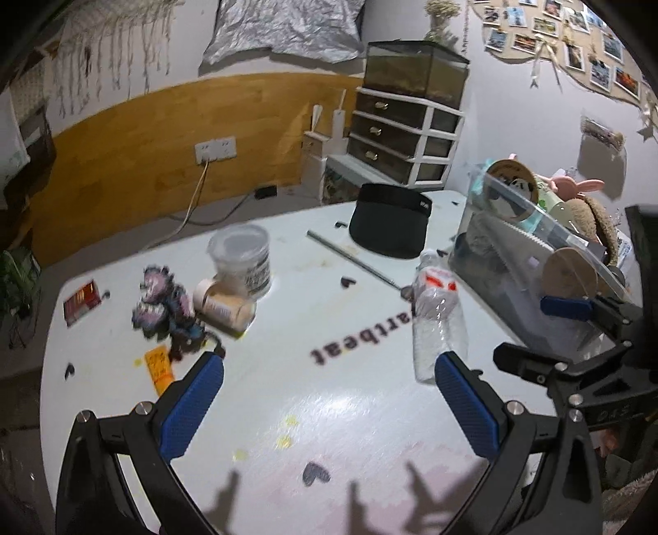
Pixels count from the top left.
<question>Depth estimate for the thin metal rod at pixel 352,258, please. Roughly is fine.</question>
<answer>451 mm</answer>
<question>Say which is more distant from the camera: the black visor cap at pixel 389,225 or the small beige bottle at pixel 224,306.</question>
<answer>the black visor cap</answer>
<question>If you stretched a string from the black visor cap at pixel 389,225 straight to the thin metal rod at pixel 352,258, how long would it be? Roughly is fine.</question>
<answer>101 mm</answer>
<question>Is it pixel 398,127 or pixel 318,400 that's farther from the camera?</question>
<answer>pixel 398,127</answer>
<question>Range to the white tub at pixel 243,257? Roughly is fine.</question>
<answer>311 mm</answer>
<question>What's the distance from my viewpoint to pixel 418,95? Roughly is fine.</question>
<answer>536 mm</answer>
